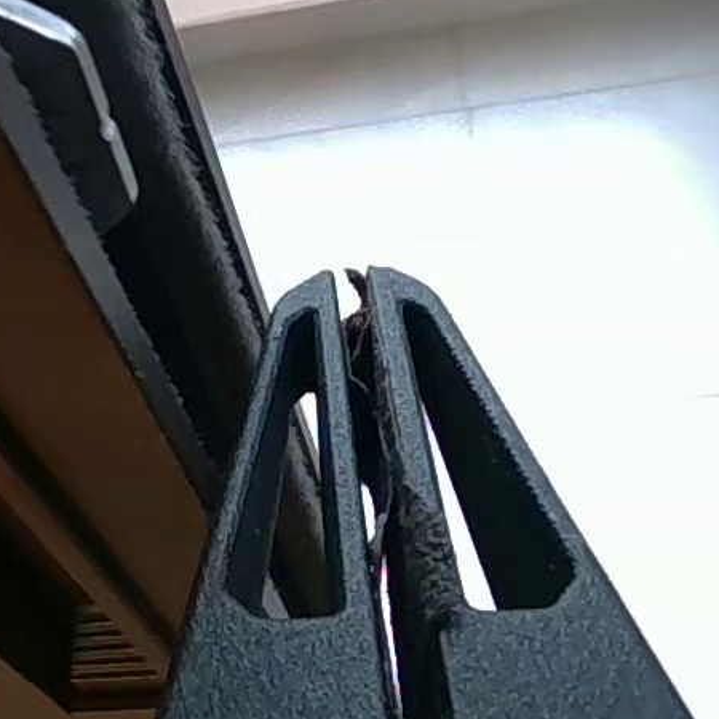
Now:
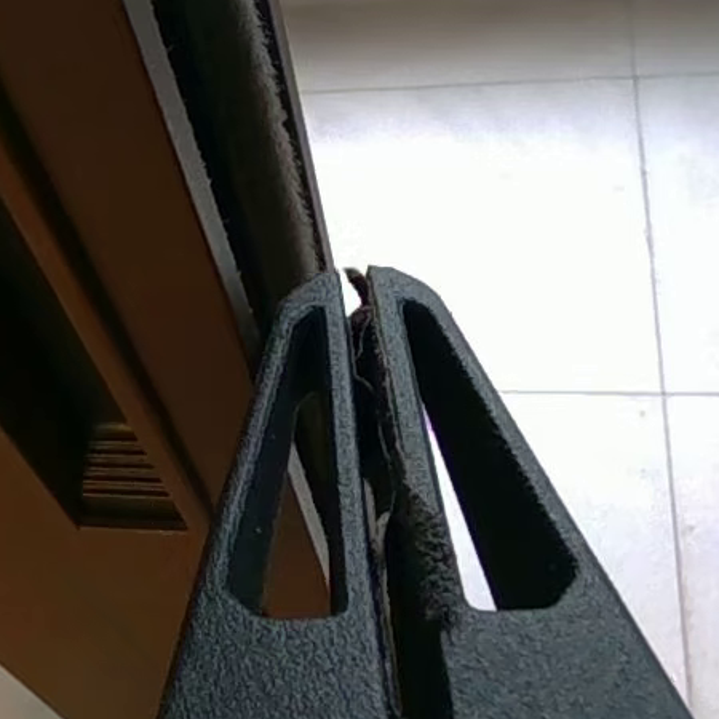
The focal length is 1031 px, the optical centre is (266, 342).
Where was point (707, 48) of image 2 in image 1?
[529, 76]
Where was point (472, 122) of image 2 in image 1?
[313, 169]
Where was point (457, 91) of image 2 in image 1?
[297, 140]
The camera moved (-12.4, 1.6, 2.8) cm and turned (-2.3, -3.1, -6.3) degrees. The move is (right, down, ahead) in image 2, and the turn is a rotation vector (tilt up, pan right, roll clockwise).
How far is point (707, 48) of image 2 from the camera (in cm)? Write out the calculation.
In image 1: (529, 76)
Lens distortion: small
Corrected for the turn = (529, 76) rotated by (2.3, 3.1, 6.3) degrees = (623, 61)
Disparity in x = 623 − 707 = -84 px
Pixels from centre = 623 − 266 = 357 px
Depth = (focal length × move right − pixels from centre × move ahead) / disparity = (1031 × (-12.4) − 357 × 2.8) / (-84) = (-12784.4 − 999.6) / (-84) = -13784 / (-84) = 164.1 cm
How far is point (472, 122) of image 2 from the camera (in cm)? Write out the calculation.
In image 1: (313, 169)
Lens distortion: small
Corrected for the turn = (313, 169) rotated by (2.3, 3.1, 6.3) degrees = (391, 135)
Disparity in x = 391 − 472 = -81 px
Pixels from centre = 391 − 266 = 125 px
Depth = (focal length × move right − pixels from centre × move ahead) / disparity = (1031 × (-12.4) − 125 × 2.8) / (-81) = (-12784.4 − 350) / (-81) = -13134.4 / (-81) = 162.2 cm
